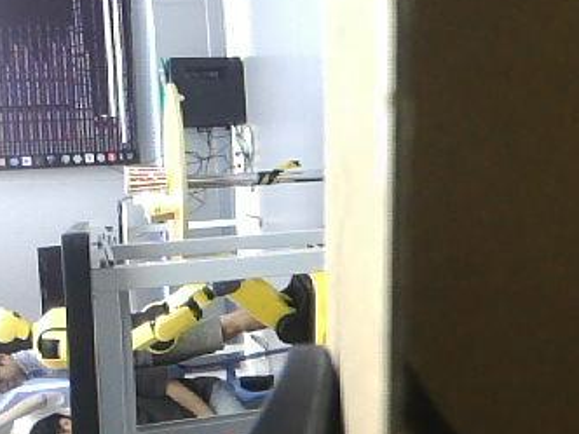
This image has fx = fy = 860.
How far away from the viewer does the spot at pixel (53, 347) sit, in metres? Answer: Close to 2.83 m.
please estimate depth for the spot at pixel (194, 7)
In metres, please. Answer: That's 4.56 m.
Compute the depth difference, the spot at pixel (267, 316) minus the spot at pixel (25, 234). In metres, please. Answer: I'd say -1.79 m.
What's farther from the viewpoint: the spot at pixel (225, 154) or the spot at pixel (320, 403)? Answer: The farther one is the spot at pixel (225, 154).
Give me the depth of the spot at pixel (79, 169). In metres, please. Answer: Its depth is about 4.64 m.
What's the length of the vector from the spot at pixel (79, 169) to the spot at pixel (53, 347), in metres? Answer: I get 1.96 m.
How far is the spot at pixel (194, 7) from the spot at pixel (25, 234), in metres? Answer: My estimate is 1.49 m.
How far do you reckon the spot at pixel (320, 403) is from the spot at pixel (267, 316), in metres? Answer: I'd say 2.78 m.
